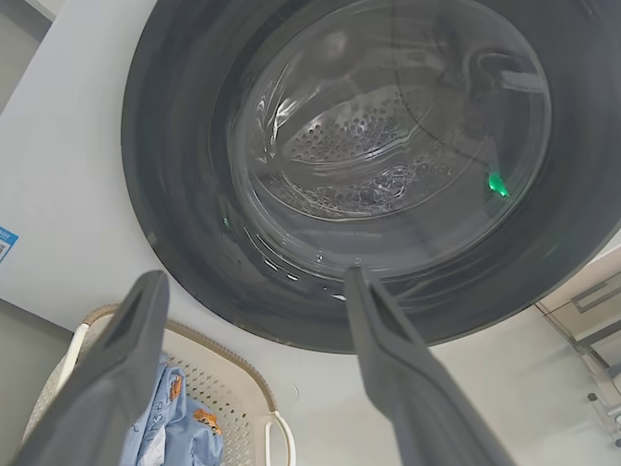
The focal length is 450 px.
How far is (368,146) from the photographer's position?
18.97 inches

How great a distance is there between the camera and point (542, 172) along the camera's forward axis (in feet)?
1.536

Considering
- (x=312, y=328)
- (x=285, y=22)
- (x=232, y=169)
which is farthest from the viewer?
(x=312, y=328)

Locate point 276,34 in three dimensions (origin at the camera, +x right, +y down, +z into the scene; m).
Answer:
(-0.027, -0.159, 0.358)

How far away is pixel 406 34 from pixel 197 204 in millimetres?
240

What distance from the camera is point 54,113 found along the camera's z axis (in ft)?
1.187

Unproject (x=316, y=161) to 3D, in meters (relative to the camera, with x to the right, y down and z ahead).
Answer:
(0.007, -0.076, 0.481)

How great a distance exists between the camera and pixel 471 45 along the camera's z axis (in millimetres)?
406

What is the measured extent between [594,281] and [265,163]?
3.538 m

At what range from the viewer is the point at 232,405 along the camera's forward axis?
1.948 feet

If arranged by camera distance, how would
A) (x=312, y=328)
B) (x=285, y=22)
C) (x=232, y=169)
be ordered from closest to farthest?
1. (x=285, y=22)
2. (x=232, y=169)
3. (x=312, y=328)

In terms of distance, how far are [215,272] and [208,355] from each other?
15.1cm

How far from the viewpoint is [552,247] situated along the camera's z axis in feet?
1.636

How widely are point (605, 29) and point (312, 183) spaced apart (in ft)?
0.914

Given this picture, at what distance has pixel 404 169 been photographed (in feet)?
1.655

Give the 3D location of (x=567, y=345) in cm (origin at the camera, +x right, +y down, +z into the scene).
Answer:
(184.9, 81.8, 348.1)

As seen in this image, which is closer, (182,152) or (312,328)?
(182,152)

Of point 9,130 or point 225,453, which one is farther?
point 225,453

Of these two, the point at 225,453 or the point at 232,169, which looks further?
the point at 225,453

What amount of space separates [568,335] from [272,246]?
12.263 feet

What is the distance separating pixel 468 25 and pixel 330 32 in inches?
4.54

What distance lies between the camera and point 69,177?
1.312 feet

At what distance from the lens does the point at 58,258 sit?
18.06 inches
